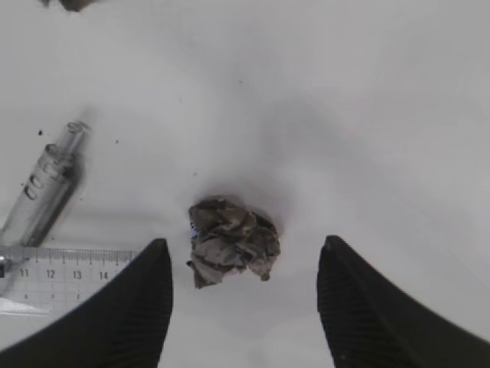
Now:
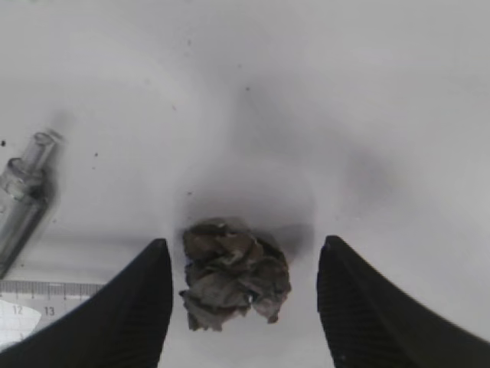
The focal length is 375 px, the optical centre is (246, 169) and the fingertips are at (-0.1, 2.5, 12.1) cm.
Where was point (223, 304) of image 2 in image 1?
[223, 263]
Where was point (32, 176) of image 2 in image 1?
[65, 158]
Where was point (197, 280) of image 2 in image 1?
[201, 243]
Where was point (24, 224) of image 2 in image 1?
[56, 200]
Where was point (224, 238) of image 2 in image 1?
[224, 210]
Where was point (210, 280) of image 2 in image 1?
[212, 243]
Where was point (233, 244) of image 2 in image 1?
[231, 214]
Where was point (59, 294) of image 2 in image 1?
[86, 260]
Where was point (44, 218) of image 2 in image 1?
[72, 197]
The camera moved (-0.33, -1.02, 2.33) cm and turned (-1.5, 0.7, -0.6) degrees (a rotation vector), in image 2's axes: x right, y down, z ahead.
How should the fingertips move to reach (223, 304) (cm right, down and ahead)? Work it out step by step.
Match in image 1: (223, 263)
Lens distortion: small
Corrected for the turn = (223, 263) rotated by (1.5, -0.7, 0.6) degrees = (218, 252)
Parallax in y = 252 - 304 = -52 px
Pixels from centre = 252 - 169 = 83 px
Depth = (focal length · move down - pixels from centre · move ahead) / parallax = (375 · (-1.02) - 83 · 2.33) / (-52) = (-382.5 - 193.39) / (-52) = -575.89 / (-52) = 11.1 cm
Right of the camera = (x - centre x) · depth / focal length = (223 - 246) · 11.1 / 375 = -0.7 cm
Down from the camera = (y - centre y) · depth / focal length = (304 - 169) · 11.1 / 375 = 4.0 cm
Offset = (right, down, depth) - fingertips = (-0.7, 4.0, 11.1) - (-0.1, 2.5, 12.1) = (-0.6, 1.5, -1.0) cm
Between the fingers? yes
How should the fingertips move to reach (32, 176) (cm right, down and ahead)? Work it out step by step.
Match in image 1: (65, 158)
Lens distortion: small
Corrected for the turn = (65, 158) rotated by (1.5, -0.7, 0.6) degrees = (59, 146)
Parallax in y = 146 - 176 = -30 px
Pixels from centre = 146 - 169 = -23 px
Depth = (focal length · move down - pixels from centre · move ahead) / parallax = (375 · (-1.02) - (-23) · 2.33) / (-30) = (-382.5 - (-53.59)) / (-30) = -328.91 / (-30) = 11.0 cm
Right of the camera = (x - centre x) · depth / focal length = (32 - 246) · 11.0 / 375 = -6.3 cm
Down from the camera = (y - centre y) · depth / focal length = (176 - 169) · 11.0 / 375 = 0.2 cm
Offset = (right, down, depth) - fingertips = (-6.3, 0.2, 11.0) - (-0.1, 2.5, 12.1) = (-6.2, -2.3, -1.1) cm
Between the fingers? no
